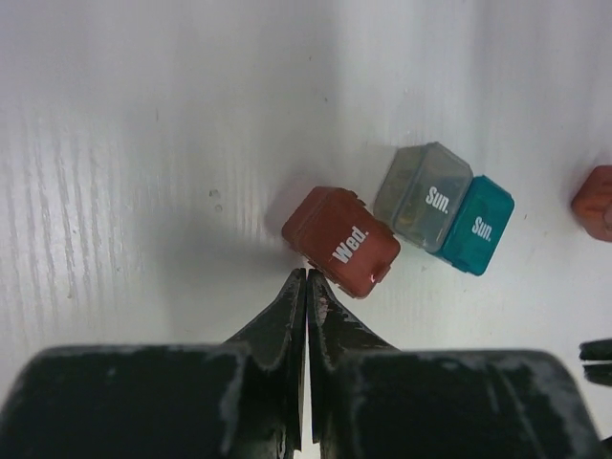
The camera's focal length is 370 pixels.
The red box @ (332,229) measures 28 mm across.
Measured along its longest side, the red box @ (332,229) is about 42 mm.
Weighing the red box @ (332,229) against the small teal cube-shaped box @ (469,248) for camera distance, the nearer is the red box.
